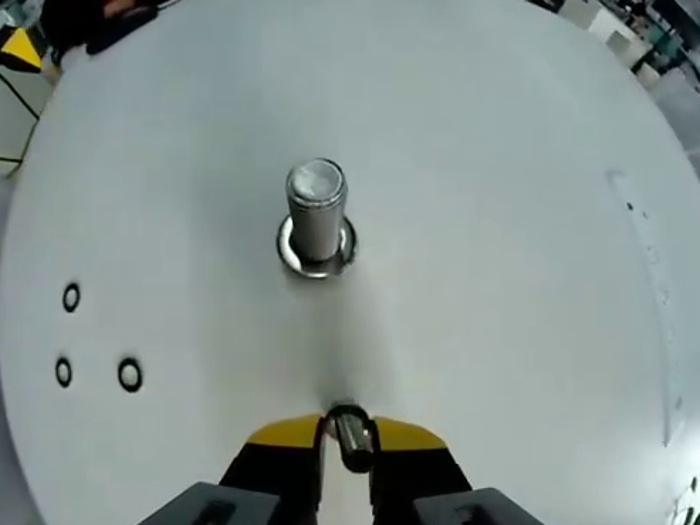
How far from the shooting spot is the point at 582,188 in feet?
0.623

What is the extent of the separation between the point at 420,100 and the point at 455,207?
0.091 m

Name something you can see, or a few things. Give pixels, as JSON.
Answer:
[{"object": "small bolt", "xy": [351, 429]}]

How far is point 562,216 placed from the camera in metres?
0.176

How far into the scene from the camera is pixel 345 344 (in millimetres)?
137

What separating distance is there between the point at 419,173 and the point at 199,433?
0.185 m

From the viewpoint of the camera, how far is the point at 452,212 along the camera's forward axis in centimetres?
16.4

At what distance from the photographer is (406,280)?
5.86 inches

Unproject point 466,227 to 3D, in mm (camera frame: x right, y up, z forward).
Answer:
(66, 21, 162)

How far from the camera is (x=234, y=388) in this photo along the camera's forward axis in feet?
0.410

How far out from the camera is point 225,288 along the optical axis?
0.139 metres

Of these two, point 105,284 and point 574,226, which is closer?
point 105,284

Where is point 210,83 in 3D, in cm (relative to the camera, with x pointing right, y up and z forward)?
(-10.4, 14.2, 18.5)

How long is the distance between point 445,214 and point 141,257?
0.172 meters

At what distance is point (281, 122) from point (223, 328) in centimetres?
12.9

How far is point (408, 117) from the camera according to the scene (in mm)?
186

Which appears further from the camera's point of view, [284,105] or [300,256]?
[284,105]

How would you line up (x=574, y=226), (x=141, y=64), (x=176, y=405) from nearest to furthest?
1. (x=176, y=405)
2. (x=574, y=226)
3. (x=141, y=64)
